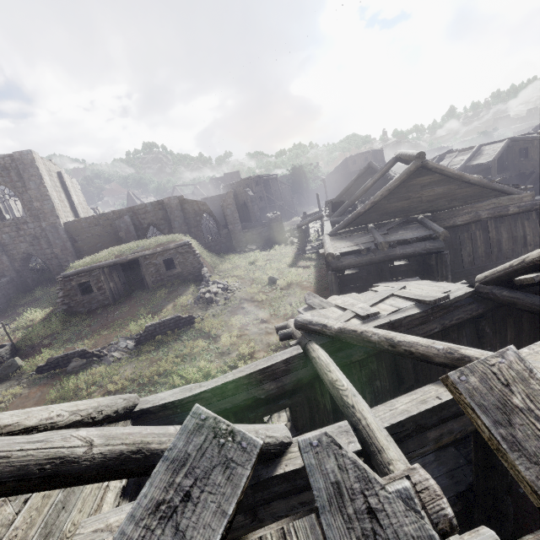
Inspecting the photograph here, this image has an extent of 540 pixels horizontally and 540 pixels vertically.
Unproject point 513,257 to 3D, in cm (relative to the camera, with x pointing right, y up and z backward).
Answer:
(1123, 56, -1246)

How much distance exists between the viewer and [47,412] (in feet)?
12.1

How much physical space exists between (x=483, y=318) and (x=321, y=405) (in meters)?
4.81

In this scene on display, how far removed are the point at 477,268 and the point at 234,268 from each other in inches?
598

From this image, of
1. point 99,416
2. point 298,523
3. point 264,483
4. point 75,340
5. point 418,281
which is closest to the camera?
point 298,523

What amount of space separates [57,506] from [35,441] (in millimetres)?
2299

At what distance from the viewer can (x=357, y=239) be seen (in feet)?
41.0

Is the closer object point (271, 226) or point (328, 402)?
point (328, 402)

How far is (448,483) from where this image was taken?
18.6ft

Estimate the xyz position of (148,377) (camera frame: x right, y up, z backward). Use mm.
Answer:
(-5256, -4638, -11641)

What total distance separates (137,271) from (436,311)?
23.0m

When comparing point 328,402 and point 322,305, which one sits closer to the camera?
point 328,402

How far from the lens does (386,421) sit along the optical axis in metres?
4.05

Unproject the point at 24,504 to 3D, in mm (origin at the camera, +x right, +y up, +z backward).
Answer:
(-2872, -2754, -3164)

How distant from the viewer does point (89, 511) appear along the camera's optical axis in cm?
399

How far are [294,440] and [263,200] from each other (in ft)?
161

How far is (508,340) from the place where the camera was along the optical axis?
7.51 m

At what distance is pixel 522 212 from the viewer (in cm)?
1192

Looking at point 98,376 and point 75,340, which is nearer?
point 98,376

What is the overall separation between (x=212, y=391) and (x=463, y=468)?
5725mm

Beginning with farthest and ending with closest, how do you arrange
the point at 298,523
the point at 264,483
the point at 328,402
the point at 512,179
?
1. the point at 512,179
2. the point at 328,402
3. the point at 264,483
4. the point at 298,523

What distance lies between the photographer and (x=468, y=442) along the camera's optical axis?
634 centimetres

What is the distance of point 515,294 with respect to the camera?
6.10 meters
